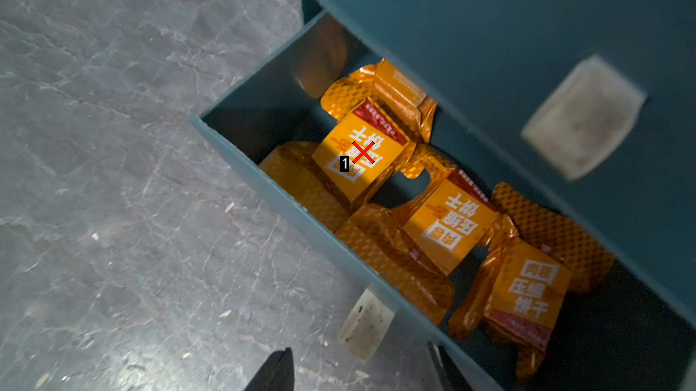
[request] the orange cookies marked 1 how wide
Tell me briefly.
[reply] Roughly 4.9 cm.
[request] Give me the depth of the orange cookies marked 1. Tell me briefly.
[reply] About 15.4 cm.
